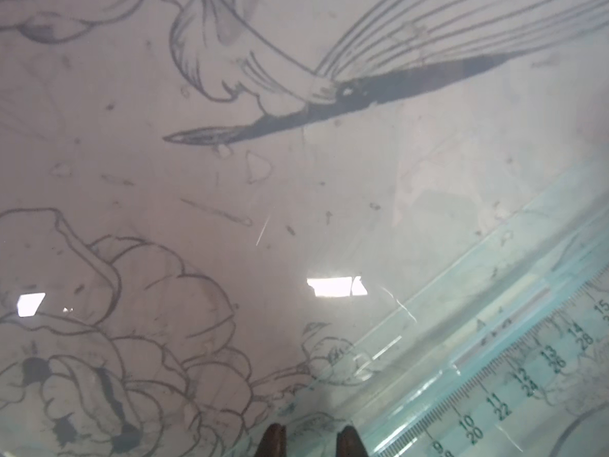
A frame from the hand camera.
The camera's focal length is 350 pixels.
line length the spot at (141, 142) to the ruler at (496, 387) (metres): 0.116
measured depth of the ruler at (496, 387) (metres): 0.098
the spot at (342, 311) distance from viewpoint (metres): 0.094
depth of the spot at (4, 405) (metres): 0.086
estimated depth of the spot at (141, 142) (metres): 0.086
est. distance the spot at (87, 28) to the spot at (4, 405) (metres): 0.088
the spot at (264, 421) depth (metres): 0.093
